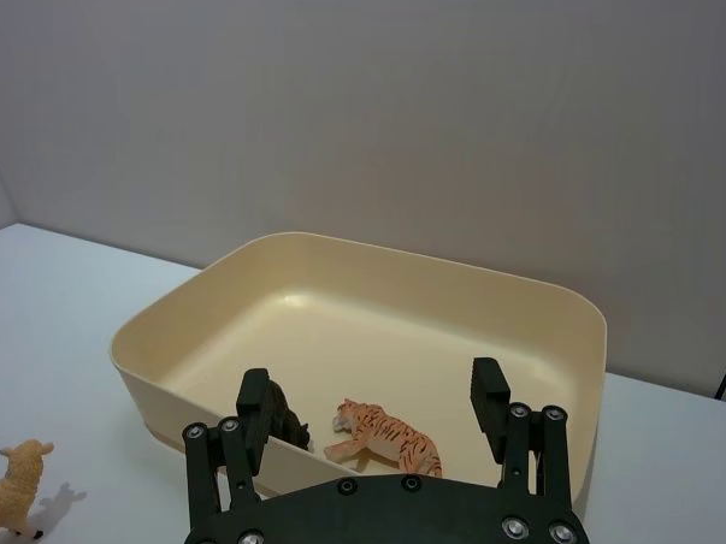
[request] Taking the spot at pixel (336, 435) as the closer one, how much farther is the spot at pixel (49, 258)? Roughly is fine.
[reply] 0.28 m.
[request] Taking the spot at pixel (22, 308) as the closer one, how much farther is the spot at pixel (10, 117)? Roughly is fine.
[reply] 0.09 m.
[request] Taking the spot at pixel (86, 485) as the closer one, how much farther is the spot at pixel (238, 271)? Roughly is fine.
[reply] 0.15 m.
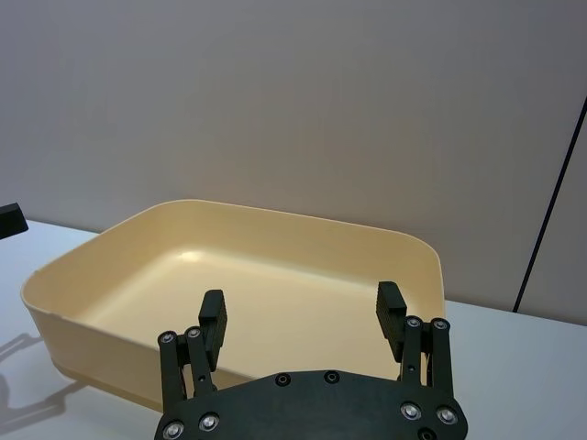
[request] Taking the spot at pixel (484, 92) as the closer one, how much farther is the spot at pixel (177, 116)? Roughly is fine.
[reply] 0.10 m.
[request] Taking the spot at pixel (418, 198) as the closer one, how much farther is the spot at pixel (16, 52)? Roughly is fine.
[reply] 0.07 m.
